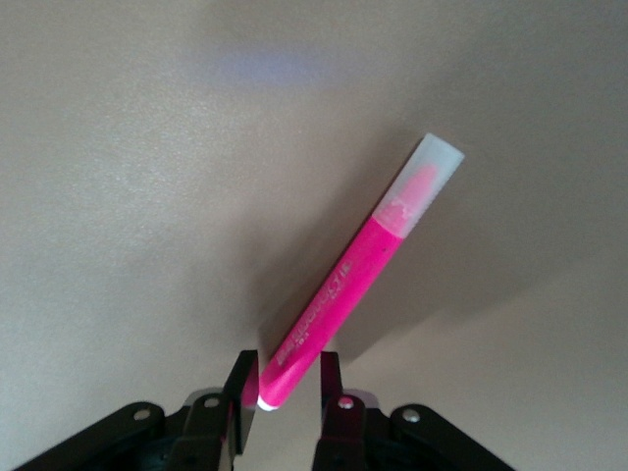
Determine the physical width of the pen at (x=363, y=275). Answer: 0.6 inches
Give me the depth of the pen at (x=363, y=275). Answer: 5.8 inches
